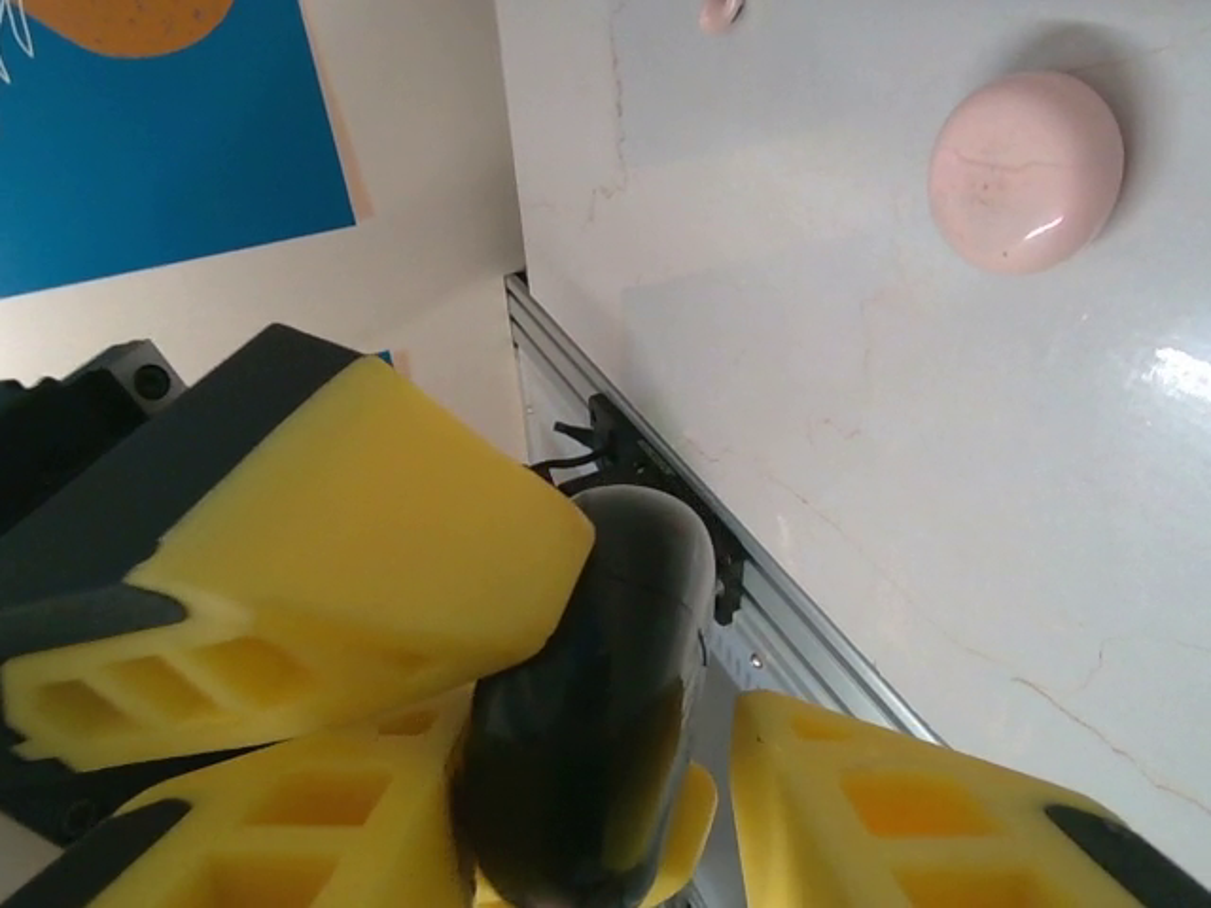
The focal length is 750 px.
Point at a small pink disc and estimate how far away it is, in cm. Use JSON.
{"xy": [1028, 156], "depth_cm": 17.7}
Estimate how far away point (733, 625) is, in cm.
47.1
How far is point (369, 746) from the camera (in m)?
0.073
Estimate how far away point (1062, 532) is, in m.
0.224
